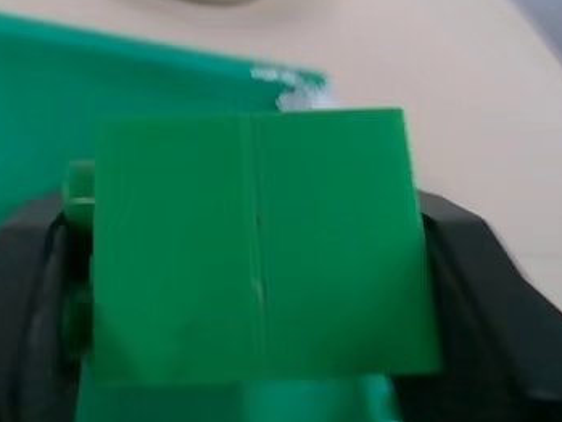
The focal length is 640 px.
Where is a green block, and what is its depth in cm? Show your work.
Pixel: (253, 245)
Edge pixels: (93, 254), (423, 239)
Size in pixels = sqrt((423 - 93)**2 + (254 - 239)**2) = 330 px
True size ~ 4.0 cm
Depth = focal length * true size / size in pixels = 640 * 4.0 / 330 = 7.8 cm
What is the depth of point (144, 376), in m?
0.074
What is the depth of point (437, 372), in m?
0.071
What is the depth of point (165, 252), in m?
0.077
